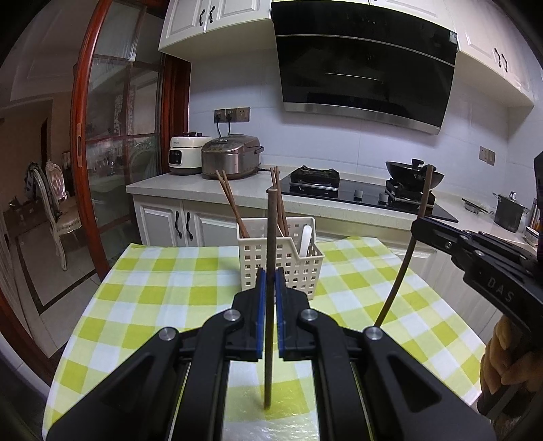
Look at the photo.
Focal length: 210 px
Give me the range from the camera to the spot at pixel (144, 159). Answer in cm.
119.4 cm

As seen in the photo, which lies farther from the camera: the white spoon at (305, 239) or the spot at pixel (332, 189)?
The spot at pixel (332, 189)

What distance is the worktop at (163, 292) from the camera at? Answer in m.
0.384 m

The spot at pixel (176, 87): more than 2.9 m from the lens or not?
No

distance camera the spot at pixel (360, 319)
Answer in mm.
342 mm

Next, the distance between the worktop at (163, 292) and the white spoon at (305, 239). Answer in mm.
315 mm

